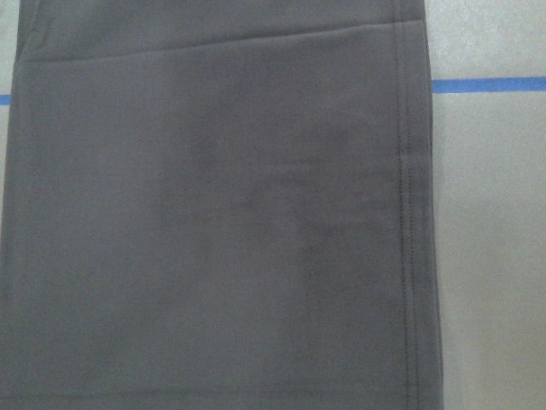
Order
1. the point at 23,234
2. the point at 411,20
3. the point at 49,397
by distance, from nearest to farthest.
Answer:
1. the point at 411,20
2. the point at 49,397
3. the point at 23,234

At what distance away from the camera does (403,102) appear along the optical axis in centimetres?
28.4

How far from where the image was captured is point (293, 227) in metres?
0.289

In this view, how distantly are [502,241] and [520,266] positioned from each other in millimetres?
19

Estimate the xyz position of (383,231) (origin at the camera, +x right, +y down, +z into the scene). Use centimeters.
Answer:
(7.6, 1.9, 27.6)

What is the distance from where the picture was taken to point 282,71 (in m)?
0.306

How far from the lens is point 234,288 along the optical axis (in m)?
0.293

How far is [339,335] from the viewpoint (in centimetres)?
27.3

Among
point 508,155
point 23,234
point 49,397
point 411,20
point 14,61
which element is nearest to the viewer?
point 508,155

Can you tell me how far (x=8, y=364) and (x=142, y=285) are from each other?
137 mm

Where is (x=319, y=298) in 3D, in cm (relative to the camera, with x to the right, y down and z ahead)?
(3.2, 6.7, 27.9)

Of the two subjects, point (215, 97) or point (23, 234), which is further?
point (23, 234)

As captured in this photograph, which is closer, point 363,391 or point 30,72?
point 363,391

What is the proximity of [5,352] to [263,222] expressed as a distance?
24.4cm

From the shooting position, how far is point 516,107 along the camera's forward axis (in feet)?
0.882

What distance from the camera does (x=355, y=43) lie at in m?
0.296

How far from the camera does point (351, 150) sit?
286 millimetres

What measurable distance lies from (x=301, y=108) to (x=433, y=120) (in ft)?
0.312

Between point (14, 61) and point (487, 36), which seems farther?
point (14, 61)

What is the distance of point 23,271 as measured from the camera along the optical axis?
33.3 cm

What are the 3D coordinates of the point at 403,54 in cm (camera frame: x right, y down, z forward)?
(9.4, -10.9, 28.9)

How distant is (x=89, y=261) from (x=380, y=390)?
0.795 feet

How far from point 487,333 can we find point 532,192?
98 millimetres
